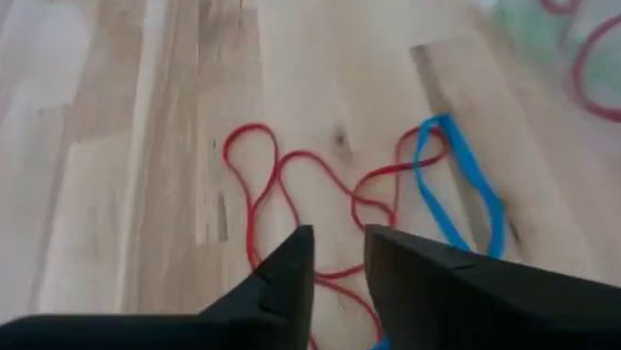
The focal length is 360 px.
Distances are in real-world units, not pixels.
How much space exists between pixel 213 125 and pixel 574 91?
19.6 centimetres

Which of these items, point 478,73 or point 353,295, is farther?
point 478,73

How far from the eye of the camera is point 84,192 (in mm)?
210

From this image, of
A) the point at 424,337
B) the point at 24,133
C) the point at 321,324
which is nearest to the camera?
the point at 424,337

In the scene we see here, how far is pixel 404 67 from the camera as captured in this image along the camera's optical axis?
0.692ft

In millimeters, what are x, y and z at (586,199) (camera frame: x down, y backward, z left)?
(11, -164, -124)

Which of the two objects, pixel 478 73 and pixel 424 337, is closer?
pixel 424 337

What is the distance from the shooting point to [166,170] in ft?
0.680

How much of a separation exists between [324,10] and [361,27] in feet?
0.100

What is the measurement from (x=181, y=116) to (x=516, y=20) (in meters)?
0.208

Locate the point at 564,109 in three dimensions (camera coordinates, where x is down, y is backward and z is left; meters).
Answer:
(-0.033, -0.184, -0.129)

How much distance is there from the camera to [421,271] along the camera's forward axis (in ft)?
0.220

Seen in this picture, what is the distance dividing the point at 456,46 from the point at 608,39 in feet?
0.254

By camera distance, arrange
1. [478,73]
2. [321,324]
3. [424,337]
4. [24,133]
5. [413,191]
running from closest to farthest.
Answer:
[424,337] → [321,324] → [413,191] → [478,73] → [24,133]

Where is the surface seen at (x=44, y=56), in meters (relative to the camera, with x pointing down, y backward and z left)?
(-0.091, -0.272, 0.205)

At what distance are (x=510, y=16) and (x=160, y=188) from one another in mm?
227

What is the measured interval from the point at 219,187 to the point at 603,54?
0.713ft

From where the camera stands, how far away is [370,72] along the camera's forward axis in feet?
0.702

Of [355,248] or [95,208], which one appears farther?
[95,208]

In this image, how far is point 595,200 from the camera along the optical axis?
16.3 cm

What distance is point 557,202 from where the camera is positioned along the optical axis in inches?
6.49

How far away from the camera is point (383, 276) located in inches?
3.42

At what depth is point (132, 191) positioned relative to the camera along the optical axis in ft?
0.672
